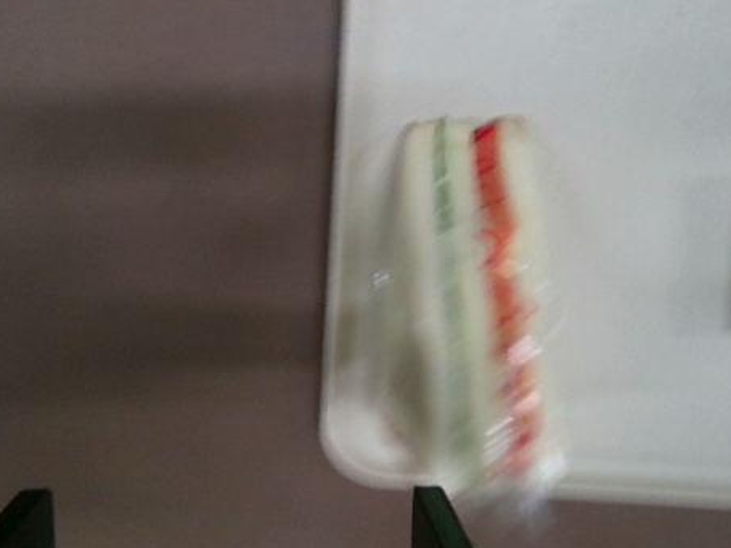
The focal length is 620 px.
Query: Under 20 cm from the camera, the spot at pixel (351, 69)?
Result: No.
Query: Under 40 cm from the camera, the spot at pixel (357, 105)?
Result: Yes.
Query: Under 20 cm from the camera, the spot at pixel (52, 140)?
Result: No.
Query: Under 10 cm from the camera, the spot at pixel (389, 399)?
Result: No.
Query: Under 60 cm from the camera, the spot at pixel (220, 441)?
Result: Yes.
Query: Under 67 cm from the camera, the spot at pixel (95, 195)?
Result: Yes.
